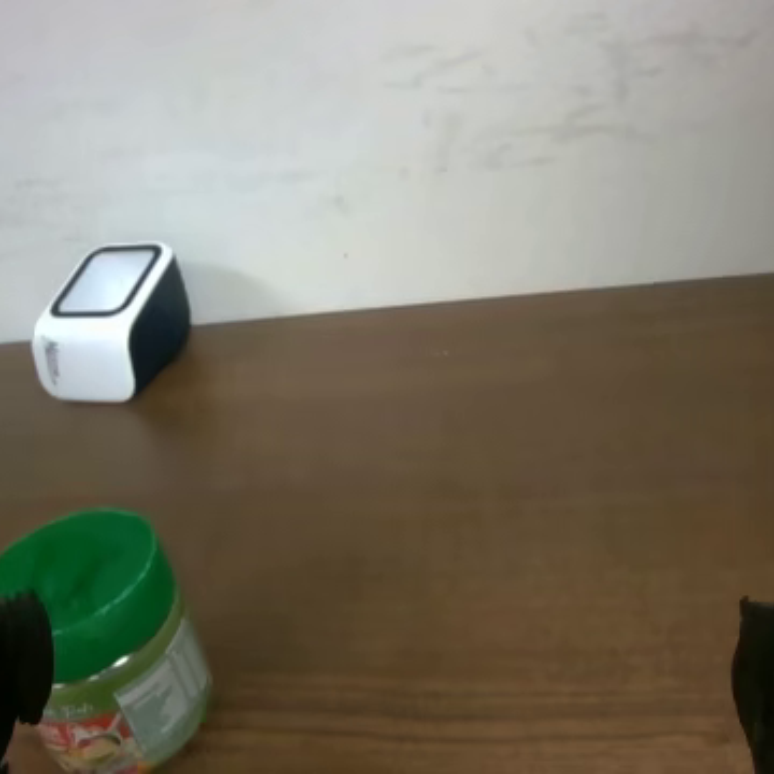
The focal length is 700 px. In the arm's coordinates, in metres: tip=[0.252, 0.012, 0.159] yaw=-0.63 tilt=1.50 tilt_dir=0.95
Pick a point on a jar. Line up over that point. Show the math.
Jar: pixel (132, 676)
Spot straight below the gripper: below the image
Error right in the image ≈ -0.102 m
Error up in the image ≈ 0.097 m
Image right, in the arm's axes = (cos(yaw), sin(yaw)) = (cos(-0.63), sin(-0.63)) = (0.808, -0.589)
Image up, in the arm's axes = (-sin(yaw), cos(yaw)) = (0.589, 0.808)
Move = error right * image right + error up * image up = -0.102 * (0.808, -0.589) + 0.097 * (0.589, 0.808) = (-0.025, 0.138) m
New position = tip + move = (0.252, 0.012) + (-0.025, 0.138) = (0.227, 0.150) m
Distance to move = sqrt((-0.025)^2 + 0.138^2) = 0.140 m
Lined up to begin with (within 0.02 m)? 0.140 >= 0.02, so no
